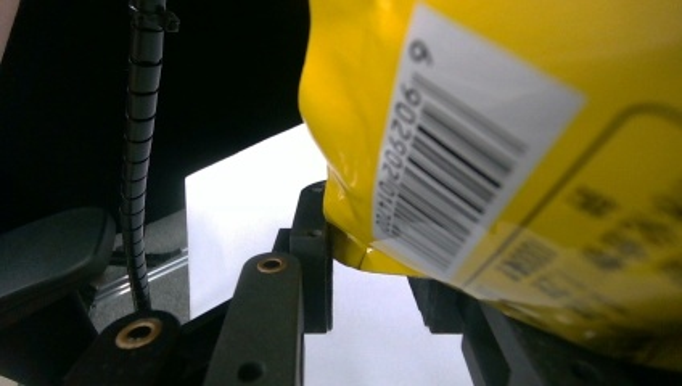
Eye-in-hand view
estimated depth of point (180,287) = 1144 mm
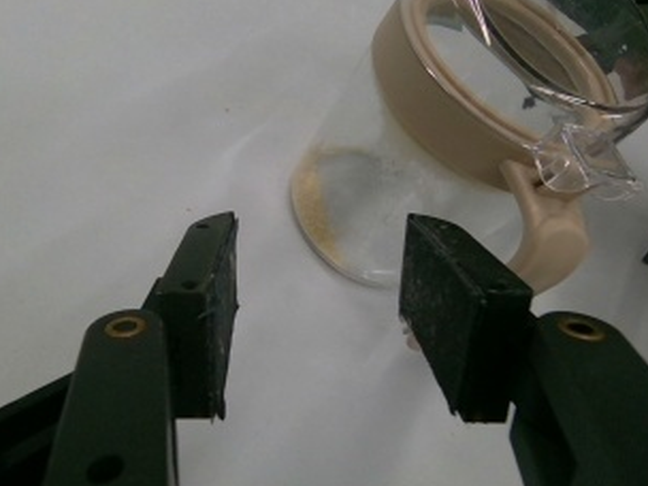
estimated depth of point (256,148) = 210 mm
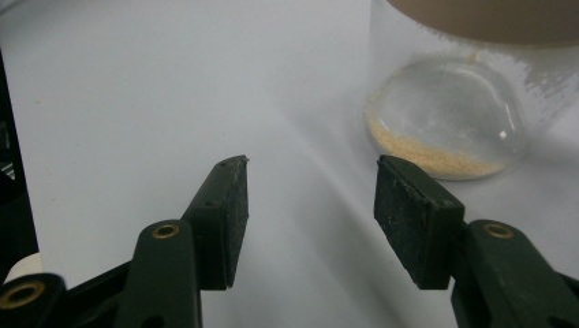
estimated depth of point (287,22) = 214 mm
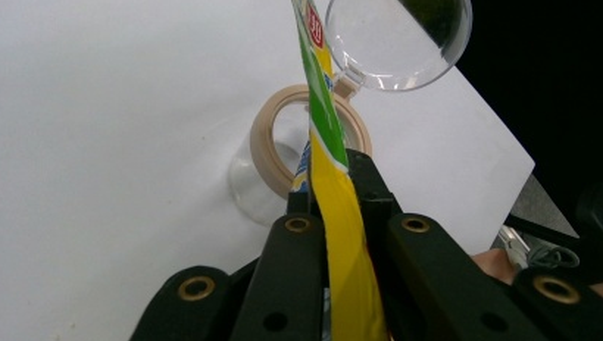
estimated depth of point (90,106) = 241 mm
